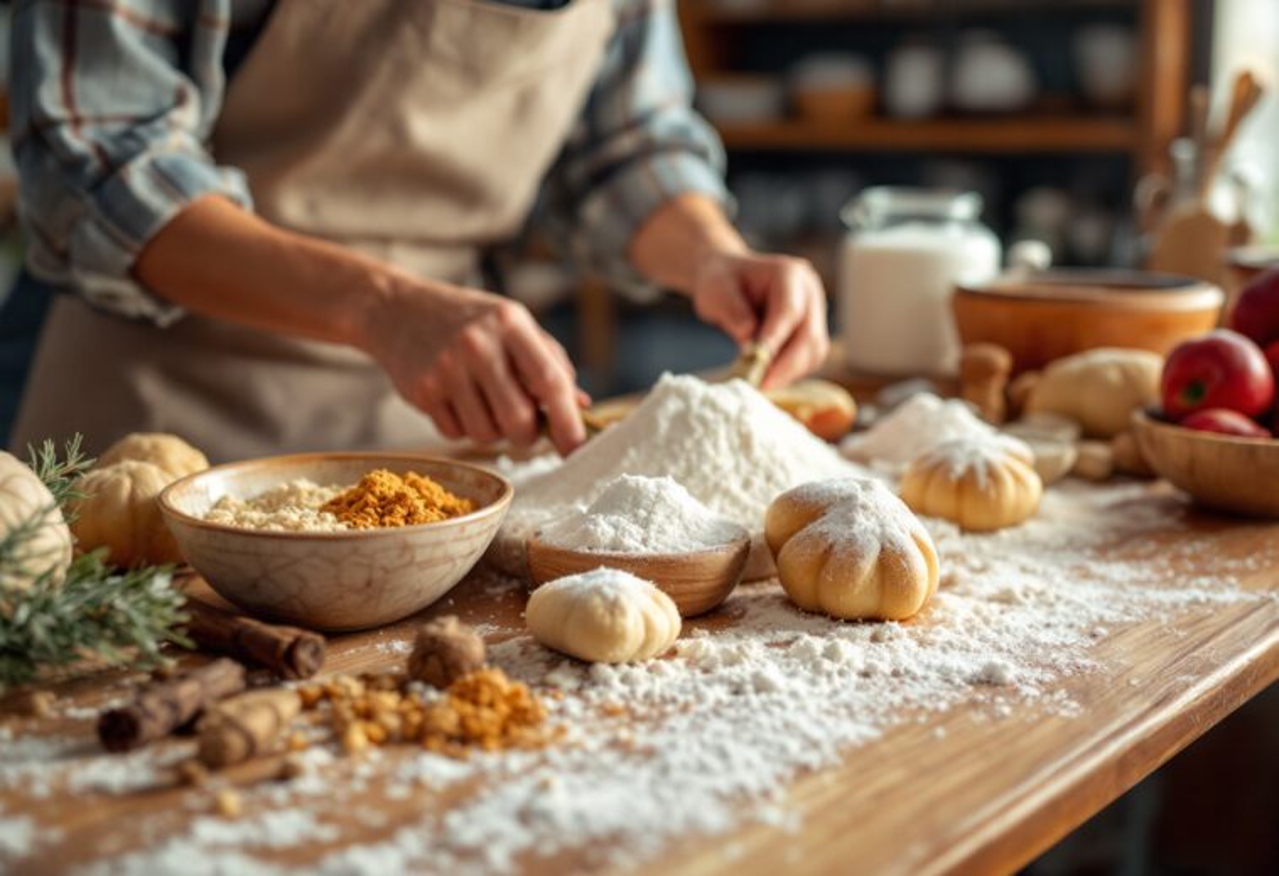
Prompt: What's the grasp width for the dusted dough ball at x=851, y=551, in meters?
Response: 0.093 meters

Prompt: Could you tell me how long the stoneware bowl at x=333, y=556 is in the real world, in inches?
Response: 6.0 inches

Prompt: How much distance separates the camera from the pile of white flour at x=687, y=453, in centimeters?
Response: 121.0 centimeters

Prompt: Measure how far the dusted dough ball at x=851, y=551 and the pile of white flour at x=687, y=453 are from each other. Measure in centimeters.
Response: 16.1 centimeters

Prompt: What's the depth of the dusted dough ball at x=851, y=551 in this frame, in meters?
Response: 1.078 meters

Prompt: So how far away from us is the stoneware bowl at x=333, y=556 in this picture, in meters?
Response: 1.019 meters

